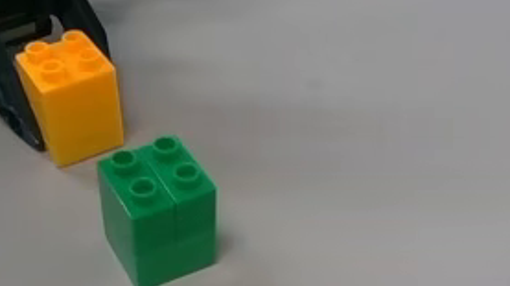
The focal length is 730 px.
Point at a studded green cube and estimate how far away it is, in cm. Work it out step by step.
Pixel: (159, 194)
Edges: (138, 150), (185, 274)
Apparent span = √((185 − 138)² + (274 − 150)²) = 133 px
Real span ≈ 4.5 cm
Depth = focal length × real span ÷ apparent span = 730 × 4.5 ÷ 133 = 24.7 cm
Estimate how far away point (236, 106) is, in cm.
31.6
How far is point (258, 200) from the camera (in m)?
0.28
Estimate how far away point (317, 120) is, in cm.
30.7
